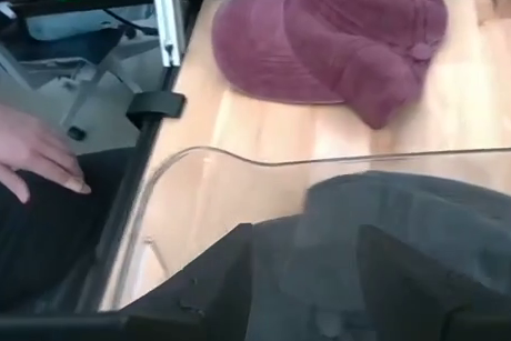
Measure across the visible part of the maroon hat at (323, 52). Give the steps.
Actual span ≈ 20.0 cm
Opposite edges: (214, 52), (434, 52)
Span in the image = 434 - 214 = 220 px
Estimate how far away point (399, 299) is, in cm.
7.9
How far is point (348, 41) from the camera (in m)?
0.280
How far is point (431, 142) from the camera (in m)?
0.282
